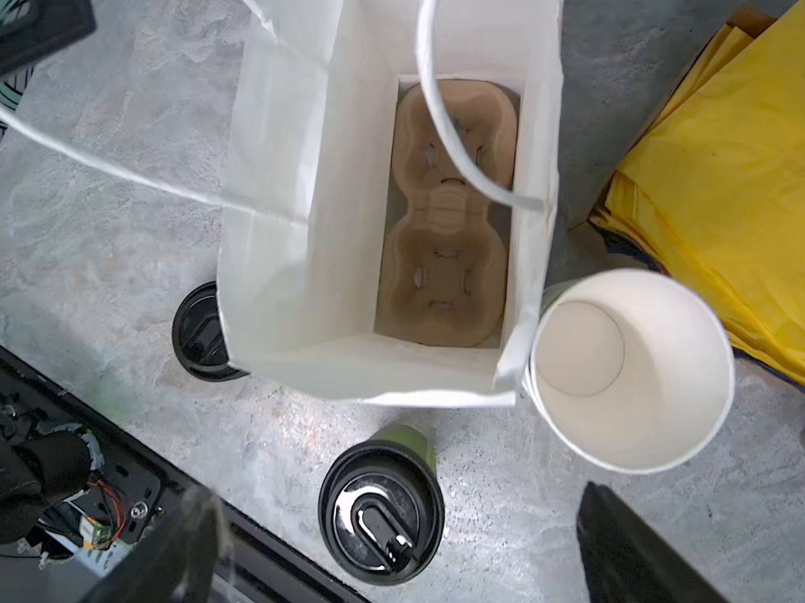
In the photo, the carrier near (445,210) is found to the right of the gripper.
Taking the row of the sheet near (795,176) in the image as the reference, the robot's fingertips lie below it.
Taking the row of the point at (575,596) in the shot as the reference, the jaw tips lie above it.
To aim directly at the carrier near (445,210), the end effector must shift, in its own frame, down.
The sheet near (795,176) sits 41.2cm from the gripper's fingertips.
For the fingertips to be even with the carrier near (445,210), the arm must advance 29.4cm.
